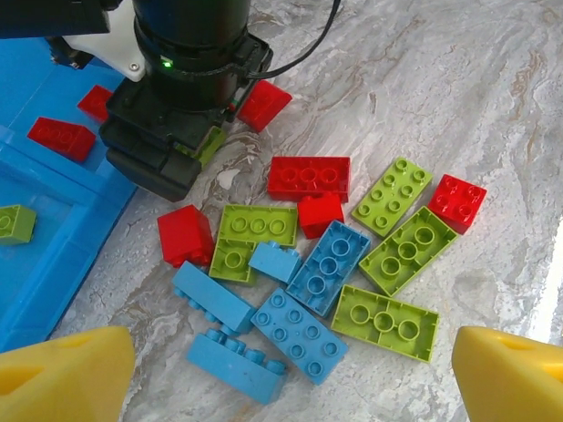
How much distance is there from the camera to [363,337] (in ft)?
0.752

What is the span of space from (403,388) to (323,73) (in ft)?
0.916

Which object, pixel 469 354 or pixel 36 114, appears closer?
pixel 469 354

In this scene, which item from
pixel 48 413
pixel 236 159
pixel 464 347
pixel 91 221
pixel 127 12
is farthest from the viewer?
pixel 236 159

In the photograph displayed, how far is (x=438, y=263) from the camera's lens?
0.842 ft

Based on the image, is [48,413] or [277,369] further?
[277,369]

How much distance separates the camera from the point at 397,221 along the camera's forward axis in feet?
0.874

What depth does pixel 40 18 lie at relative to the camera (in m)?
0.139

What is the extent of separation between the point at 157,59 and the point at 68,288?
0.201 metres

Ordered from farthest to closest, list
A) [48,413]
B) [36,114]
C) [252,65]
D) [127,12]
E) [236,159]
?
[36,114] > [236,159] > [252,65] > [127,12] > [48,413]

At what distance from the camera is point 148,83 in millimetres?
217

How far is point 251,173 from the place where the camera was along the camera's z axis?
322 mm

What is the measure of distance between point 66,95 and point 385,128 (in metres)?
0.361

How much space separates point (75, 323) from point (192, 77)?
23.8cm

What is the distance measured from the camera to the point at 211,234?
1.002ft

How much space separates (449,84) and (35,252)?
41.1 cm

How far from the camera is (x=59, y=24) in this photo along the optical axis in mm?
143

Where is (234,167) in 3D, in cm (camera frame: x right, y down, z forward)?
(-4.3, -4.0, 32.8)

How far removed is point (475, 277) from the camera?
0.248 meters

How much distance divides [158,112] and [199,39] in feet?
0.217

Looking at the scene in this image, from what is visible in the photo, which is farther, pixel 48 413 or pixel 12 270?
pixel 12 270

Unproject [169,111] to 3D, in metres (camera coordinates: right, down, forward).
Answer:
(-0.069, -0.061, 0.221)

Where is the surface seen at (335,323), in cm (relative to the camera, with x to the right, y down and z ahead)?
(3.6, 7.5, 23.8)
